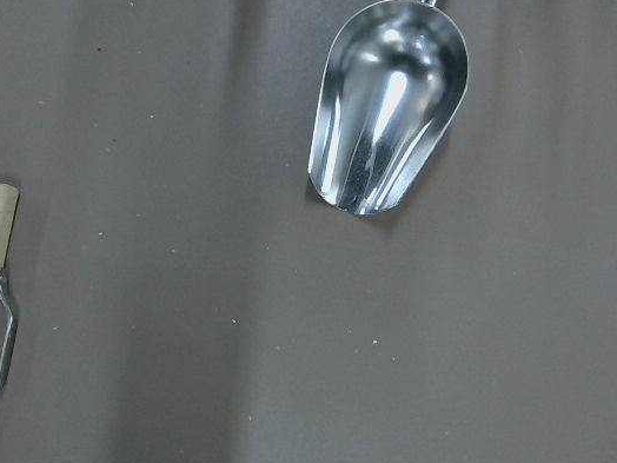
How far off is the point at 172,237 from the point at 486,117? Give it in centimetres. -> ~25.0 centimeters
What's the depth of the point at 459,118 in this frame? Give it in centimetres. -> ~41.1 centimeters
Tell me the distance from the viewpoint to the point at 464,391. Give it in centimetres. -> ~38.6 centimeters
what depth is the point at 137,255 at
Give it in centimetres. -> ~39.6 centimeters
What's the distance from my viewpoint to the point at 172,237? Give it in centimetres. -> ~39.8 centimeters
